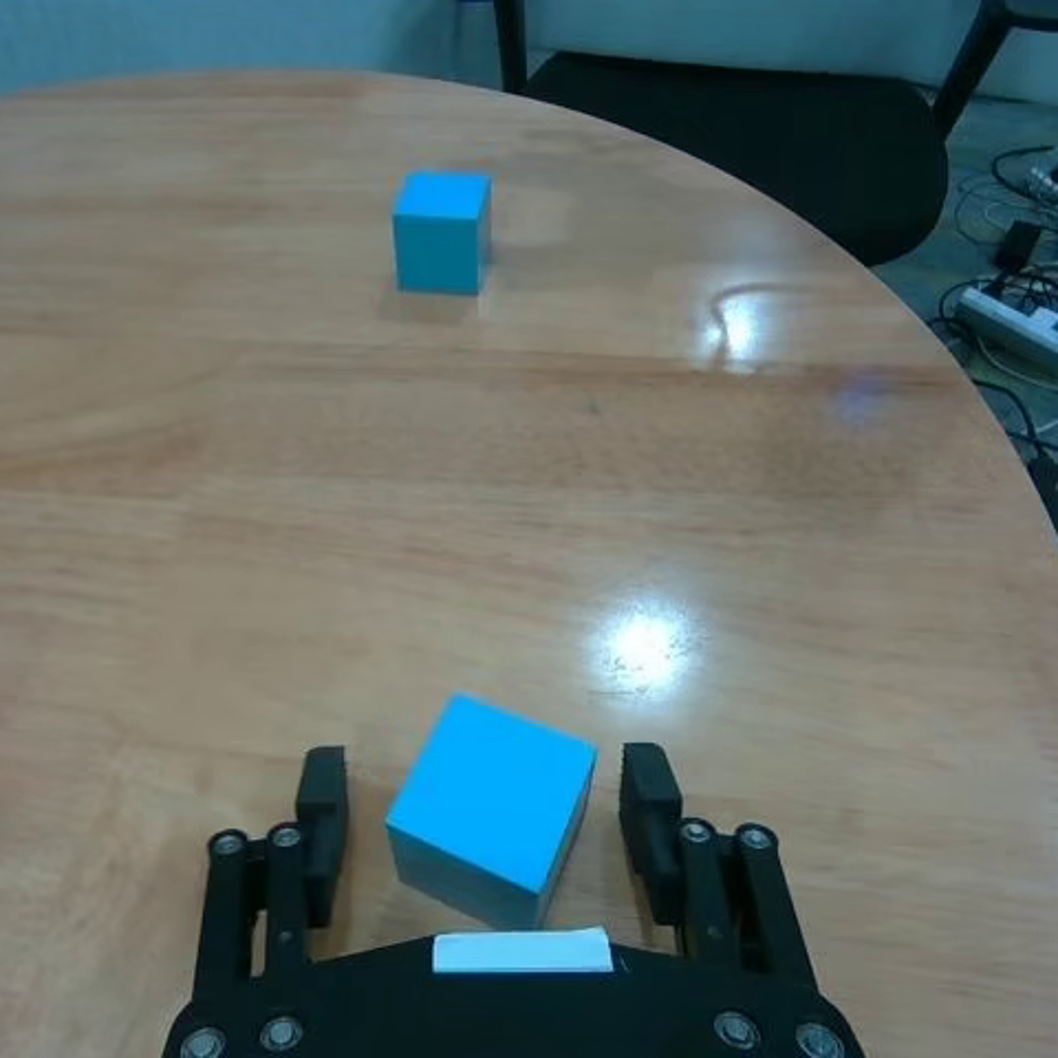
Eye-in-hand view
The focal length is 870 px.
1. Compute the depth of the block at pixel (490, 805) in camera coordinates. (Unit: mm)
Its depth is about 149 millimeters.
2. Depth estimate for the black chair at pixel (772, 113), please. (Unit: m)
The depth is 1.069 meters.
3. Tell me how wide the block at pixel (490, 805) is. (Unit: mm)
30 millimeters, roughly.
